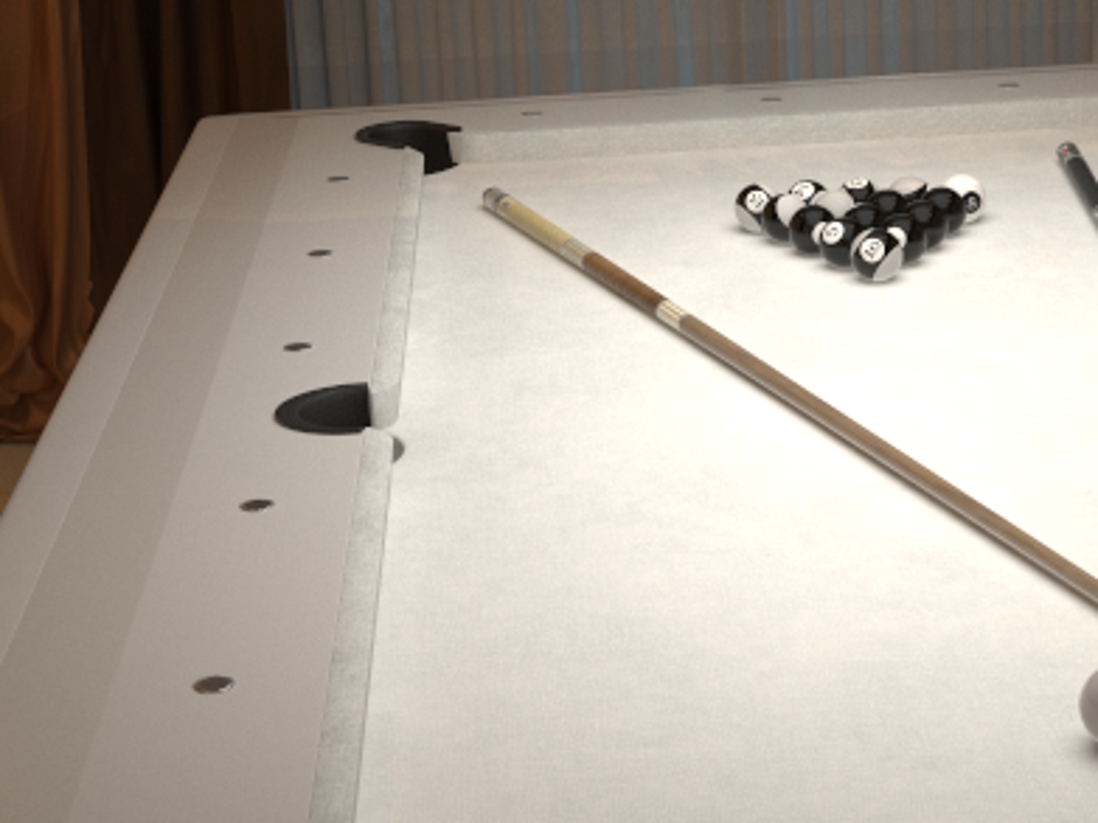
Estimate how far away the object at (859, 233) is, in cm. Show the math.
Endpoints: (736, 212), (982, 207)
Actual size ≈ 28.0 cm
Apparent size = √((982 − 736)² + (212 − 207)²) = 246 px
Focal length ≈ 2490 px
Distance = focal length × actual size / apparent size = 2490 × 28.0 / 246 = 283.4 cm
